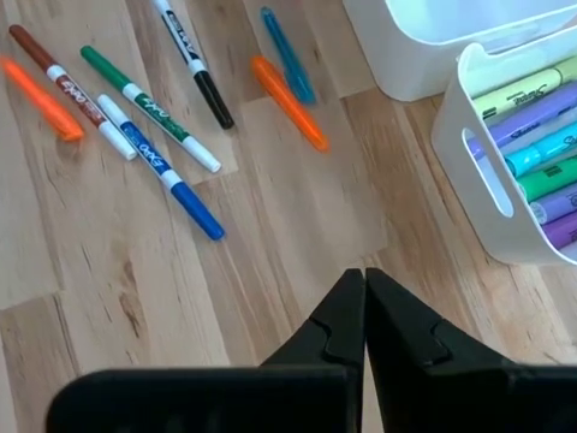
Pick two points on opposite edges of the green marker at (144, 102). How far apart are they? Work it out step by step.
Actual span ~ 13.8 cm
Endpoints: (82, 48), (219, 169)
Apparent span = sqrt((219 - 82)**2 + (169 - 48)**2) = 183 px
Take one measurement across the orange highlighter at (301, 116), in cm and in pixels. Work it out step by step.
Actual span ~ 9.1 cm
Endpoints: (253, 57), (328, 149)
Apparent span = sqrt((328 - 253)**2 + (149 - 57)**2) = 119 px
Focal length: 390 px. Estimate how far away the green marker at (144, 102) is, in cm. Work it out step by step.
Depth = focal length * actual span / apparent span = 390 * 13.8 / 183 = 29.4 cm
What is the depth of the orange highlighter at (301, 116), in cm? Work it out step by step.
Depth = focal length * actual span / apparent span = 390 * 9.1 / 119 = 29.8 cm
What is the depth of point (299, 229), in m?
0.27
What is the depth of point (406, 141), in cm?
29.2
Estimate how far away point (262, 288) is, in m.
0.26
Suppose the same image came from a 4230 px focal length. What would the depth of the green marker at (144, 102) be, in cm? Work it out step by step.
Depth = focal length * actual span / apparent span = 4230 * 13.8 / 183 = 319.0 cm
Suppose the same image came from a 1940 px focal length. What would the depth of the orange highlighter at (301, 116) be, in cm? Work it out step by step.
Depth = focal length * actual span / apparent span = 1940 * 9.1 / 119 = 148.4 cm
